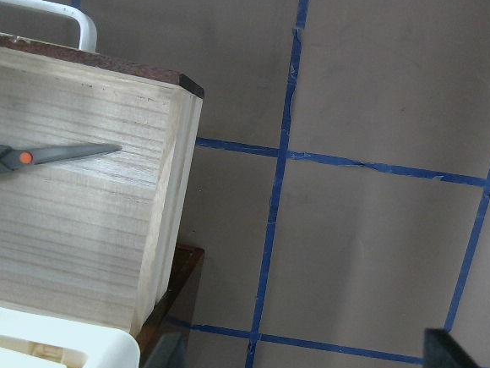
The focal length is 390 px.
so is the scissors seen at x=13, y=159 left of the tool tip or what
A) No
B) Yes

B

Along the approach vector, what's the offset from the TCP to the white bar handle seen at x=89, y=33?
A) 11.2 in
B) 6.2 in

B

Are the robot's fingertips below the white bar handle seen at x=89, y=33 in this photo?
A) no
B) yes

B

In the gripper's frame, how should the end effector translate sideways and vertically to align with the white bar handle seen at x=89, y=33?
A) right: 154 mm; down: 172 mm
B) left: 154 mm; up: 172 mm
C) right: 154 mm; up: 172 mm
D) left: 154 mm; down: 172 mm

B

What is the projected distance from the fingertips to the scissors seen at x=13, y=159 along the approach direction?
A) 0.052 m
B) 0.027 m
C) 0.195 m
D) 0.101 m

C

